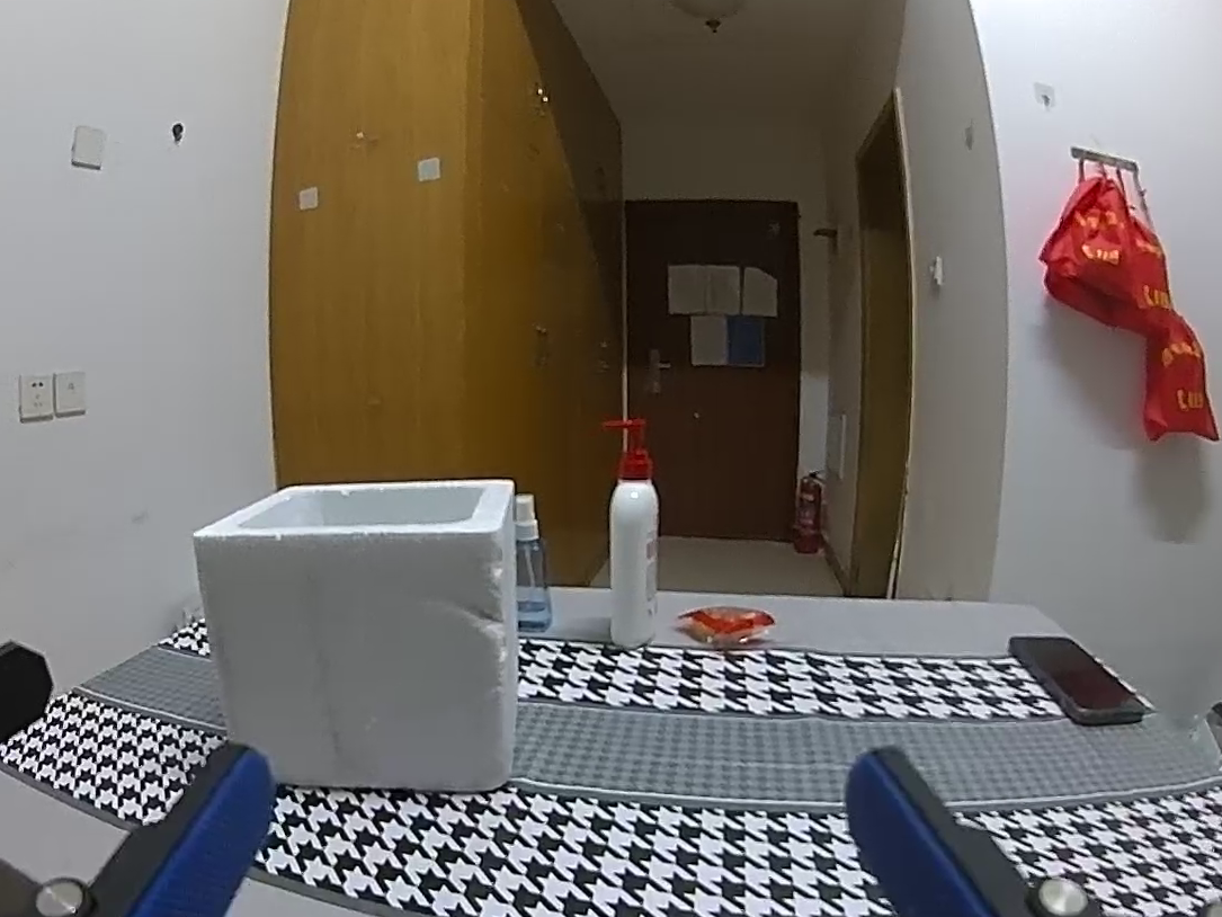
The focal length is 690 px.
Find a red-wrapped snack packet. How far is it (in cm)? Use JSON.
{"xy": [715, 626], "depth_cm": 60.9}
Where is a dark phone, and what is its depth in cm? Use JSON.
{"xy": [1078, 682], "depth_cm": 45.2}
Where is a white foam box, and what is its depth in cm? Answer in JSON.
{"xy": [359, 611], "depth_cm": 36.3}
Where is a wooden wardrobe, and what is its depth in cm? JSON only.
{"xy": [446, 275], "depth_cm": 159.1}
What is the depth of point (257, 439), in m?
1.74
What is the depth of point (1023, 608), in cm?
66.4
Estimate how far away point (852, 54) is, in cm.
227.5
